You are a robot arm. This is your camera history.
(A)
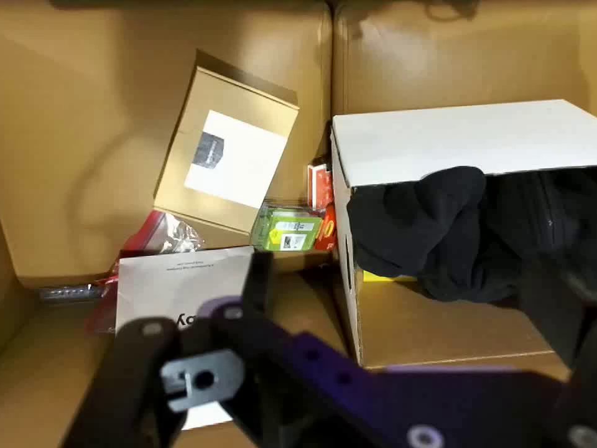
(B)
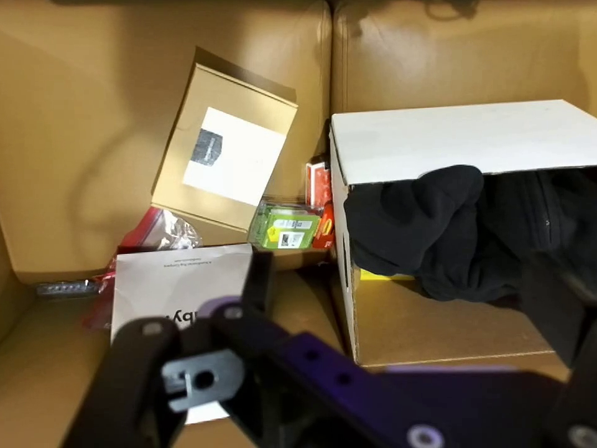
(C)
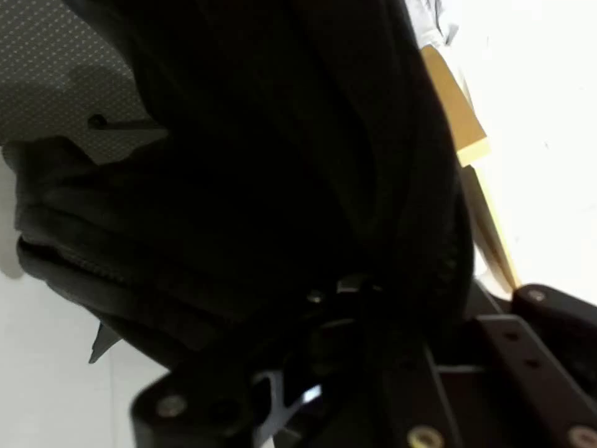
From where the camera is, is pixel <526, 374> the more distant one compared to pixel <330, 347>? No
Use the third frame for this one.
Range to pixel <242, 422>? The camera is separated from pixel <242, 422> by 8.6 cm.
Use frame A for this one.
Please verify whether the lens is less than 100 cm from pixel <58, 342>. Yes
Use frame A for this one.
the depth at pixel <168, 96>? From where the picture was taken, pixel <168, 96> is about 72.6 cm away.
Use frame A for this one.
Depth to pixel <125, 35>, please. The distance between the lens and pixel <125, 35> is 69.2 cm.
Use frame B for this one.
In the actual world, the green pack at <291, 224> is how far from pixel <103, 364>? In the real scene, the green pack at <291, 224> and pixel <103, 364> are separated by 73.1 cm, point to point.
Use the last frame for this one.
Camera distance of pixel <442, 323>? Pixel <442, 323> is at a depth of 11.8 cm.
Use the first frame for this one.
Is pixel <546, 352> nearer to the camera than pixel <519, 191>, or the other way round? Depth-wise, of pixel <519, 191> and pixel <546, 352>, the nearer is pixel <519, 191>.
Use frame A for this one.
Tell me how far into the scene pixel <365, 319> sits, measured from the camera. From the lens, pixel <365, 319> is about 79.4 cm away.
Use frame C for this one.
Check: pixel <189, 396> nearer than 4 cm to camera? No
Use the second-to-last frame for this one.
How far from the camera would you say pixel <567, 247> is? The z-distance from the camera to pixel <567, 247> is 54.7 cm.
